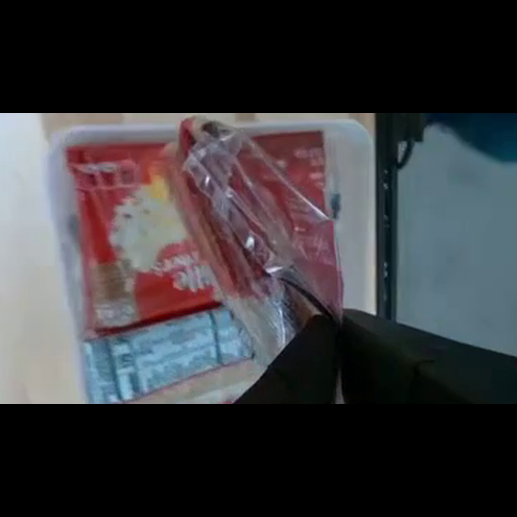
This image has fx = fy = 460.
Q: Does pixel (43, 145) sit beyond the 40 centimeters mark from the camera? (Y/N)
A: N
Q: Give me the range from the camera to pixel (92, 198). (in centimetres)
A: 25.4
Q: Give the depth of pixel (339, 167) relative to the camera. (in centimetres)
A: 34.4
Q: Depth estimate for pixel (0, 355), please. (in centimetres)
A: 30.8
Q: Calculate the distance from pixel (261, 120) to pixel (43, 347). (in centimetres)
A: 21.6
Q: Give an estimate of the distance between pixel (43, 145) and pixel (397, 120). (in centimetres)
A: 24.9
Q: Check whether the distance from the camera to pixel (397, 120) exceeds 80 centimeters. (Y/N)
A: N
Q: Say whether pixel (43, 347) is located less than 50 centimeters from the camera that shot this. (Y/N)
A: Y
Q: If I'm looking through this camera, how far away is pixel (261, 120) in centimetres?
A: 32.6
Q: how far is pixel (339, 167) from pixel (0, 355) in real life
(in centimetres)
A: 26.7
